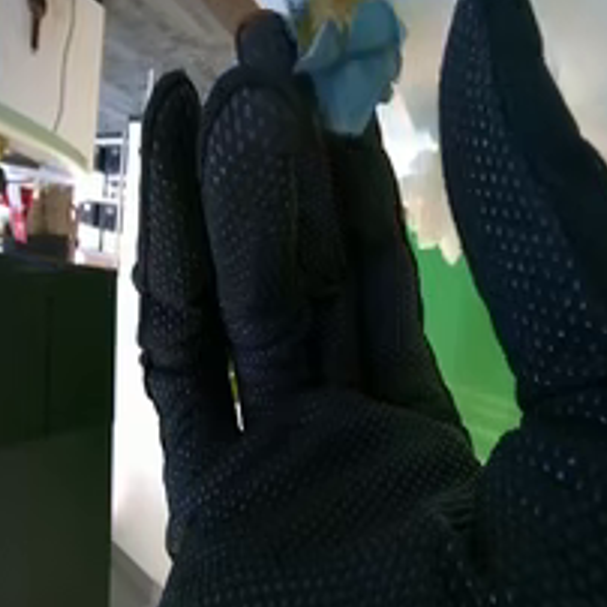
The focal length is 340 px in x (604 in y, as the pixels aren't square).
the surface at column 55, row 1 distance from viewpoint = 1.58 m
the surface at column 127, row 332 distance from viewpoint = 3.30 m
the surface at column 106, row 596 distance from viewpoint = 0.59 m
the surface at column 124, row 178 distance from viewpoint = 3.48 m
the surface at column 181, row 46 distance from viewpoint = 2.11 m
the surface at column 175, row 40 distance from viewpoint = 2.07 m
